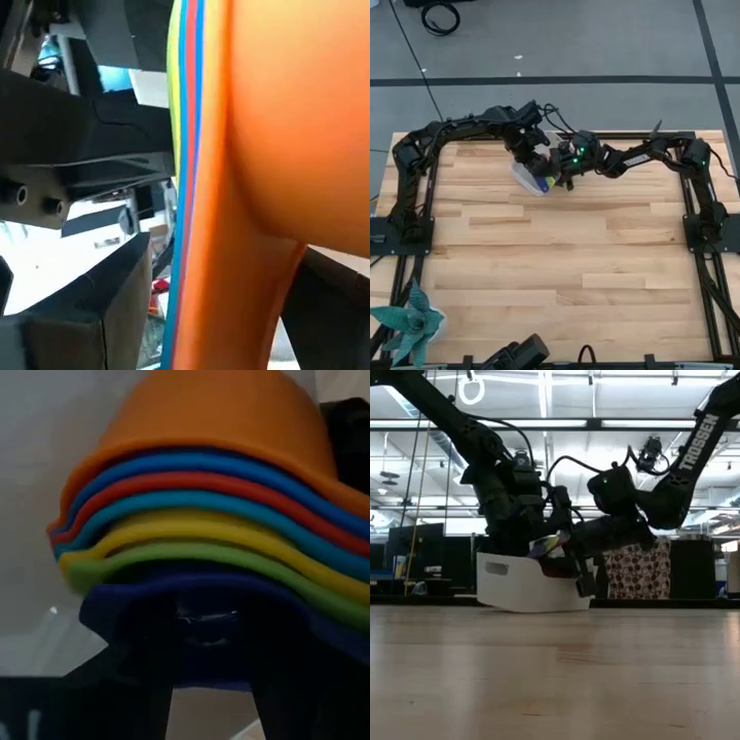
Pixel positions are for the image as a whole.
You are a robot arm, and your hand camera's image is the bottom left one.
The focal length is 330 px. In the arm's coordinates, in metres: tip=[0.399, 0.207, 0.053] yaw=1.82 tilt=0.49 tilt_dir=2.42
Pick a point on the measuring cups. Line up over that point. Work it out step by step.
Measuring cups: pixel (201, 524)
Spot straight below the gripper: (214, 615)
Gap right in the picture: about -0.013 m
Gap up in the picture: about 0.029 m
Picture right, in the arm's axes = (cos(yaw), sin(yaw)) = (cos(1.82), sin(1.82)) = (-0.247, 0.969)
Picture up, in the arm's axes = (-sin(yaw), cos(yaw)) = (-0.969, -0.247)
Move = gap right * picture right + gap up * picture up = -0.013 * (-0.247, 0.969) + 0.029 * (-0.969, -0.247) = (-0.025, -0.020) m
Goal = tip + move = (0.399, 0.207) + (-0.025, -0.020) = (0.374, 0.187) m
Distance to move = sqrt((-0.025)^2 + (-0.020)^2) = 0.032 m
Lined up before moving (within 0.02 m)? 0.032 >= 0.02, so no
